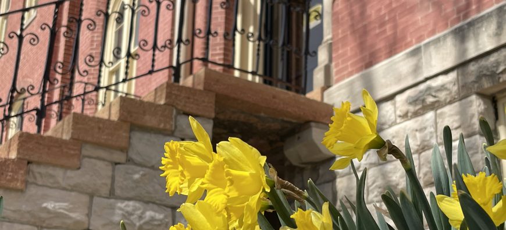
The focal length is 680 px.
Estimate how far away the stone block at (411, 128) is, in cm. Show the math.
Edge pixels: (380, 134), (434, 113)
Physical size ≈ 37.0 cm
Apparent size = √((434 − 380)² + (134 − 113)²) = 58 px
Depth = focal length × physical size / apparent size = 680 × 37.0 / 58 = 433.8 cm
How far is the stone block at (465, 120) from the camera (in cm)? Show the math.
Edge pixels: (436, 125), (493, 110)
Physical size ≈ 34.9 cm
Apparent size = √((493 − 436)² + (125 − 110)²) = 59 px
Depth = focal length × physical size / apparent size = 680 × 34.9 / 59 = 402.2 cm
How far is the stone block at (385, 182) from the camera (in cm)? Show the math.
Edge pixels: (382, 162), (382, 205)
Physical size ≈ 28.0 cm
Apparent size = 205 − 162 = 43 px
Depth = focal length × physical size / apparent size = 680 × 28.0 / 43 = 442.8 cm
